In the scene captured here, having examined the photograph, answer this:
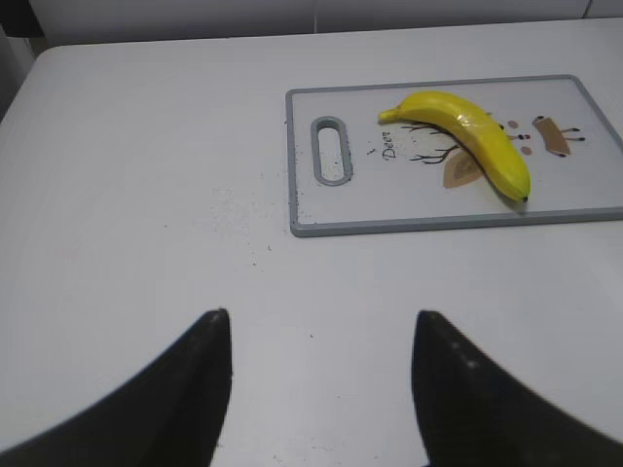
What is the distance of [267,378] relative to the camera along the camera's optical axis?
0.370 m

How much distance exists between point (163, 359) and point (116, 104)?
585 millimetres

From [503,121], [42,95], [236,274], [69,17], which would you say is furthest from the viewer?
[69,17]

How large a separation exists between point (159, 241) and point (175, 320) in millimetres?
91

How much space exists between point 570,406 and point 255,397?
23.0 centimetres

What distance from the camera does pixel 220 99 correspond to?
0.602 m

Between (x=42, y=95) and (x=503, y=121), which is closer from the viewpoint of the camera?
(x=503, y=121)

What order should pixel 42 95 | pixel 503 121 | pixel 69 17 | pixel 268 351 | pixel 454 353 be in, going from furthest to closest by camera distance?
pixel 69 17, pixel 42 95, pixel 503 121, pixel 268 351, pixel 454 353

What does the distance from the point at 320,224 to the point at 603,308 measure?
248 millimetres

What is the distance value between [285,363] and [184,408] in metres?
0.306

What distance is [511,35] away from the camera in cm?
65.8

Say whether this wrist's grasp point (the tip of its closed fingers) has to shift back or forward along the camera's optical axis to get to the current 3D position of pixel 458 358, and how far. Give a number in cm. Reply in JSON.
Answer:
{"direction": "back", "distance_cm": 2.7}

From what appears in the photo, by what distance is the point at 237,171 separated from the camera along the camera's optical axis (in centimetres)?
51.8

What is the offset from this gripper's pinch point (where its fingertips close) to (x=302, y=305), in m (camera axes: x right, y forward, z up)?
(-0.012, 0.289, -0.041)

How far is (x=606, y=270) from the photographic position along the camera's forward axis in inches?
16.44

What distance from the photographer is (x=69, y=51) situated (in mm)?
693

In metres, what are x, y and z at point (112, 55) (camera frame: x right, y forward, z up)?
(-0.284, 0.679, 0.232)

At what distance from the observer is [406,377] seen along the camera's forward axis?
0.365 metres

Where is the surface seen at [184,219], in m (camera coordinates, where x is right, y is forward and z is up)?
(-0.130, 0.478, 0.001)

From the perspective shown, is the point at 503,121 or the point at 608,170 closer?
the point at 608,170

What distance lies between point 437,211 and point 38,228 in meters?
0.393

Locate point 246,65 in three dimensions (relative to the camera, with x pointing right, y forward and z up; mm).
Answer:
(-91, 647, 209)

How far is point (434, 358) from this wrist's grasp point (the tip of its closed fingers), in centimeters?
3.0

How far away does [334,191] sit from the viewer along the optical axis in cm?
48.7

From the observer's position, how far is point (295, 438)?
1.120 feet

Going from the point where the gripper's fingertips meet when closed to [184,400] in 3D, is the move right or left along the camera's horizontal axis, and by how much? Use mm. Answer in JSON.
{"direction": "left", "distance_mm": 24}

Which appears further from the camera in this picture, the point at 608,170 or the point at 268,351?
the point at 608,170
